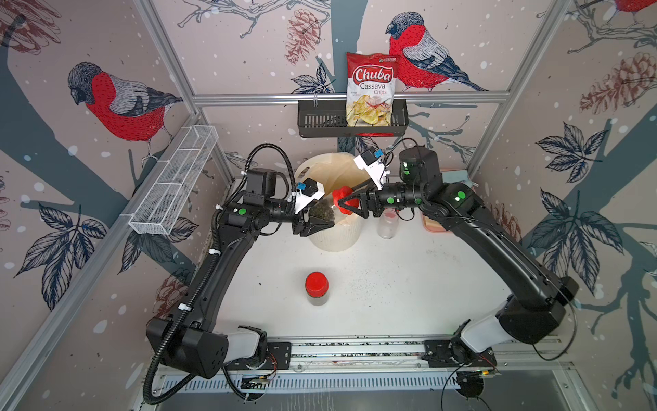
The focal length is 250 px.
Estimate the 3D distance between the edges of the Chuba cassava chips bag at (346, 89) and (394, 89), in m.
0.170
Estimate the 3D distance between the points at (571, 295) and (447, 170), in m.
0.890
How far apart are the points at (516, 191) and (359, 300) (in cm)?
72.0
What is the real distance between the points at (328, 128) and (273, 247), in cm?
55.6
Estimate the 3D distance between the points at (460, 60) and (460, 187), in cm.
65.6
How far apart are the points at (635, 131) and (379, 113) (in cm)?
63.8
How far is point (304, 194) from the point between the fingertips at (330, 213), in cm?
12.6
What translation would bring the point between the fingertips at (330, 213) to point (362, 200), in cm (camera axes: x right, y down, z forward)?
7.4, -3.5, -12.4
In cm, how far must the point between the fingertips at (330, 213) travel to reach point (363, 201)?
15.2
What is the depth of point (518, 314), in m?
0.435
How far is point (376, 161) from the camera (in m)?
0.539
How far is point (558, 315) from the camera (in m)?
0.389
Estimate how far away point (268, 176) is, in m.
0.568
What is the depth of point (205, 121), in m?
1.030
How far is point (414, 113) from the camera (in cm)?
104.8
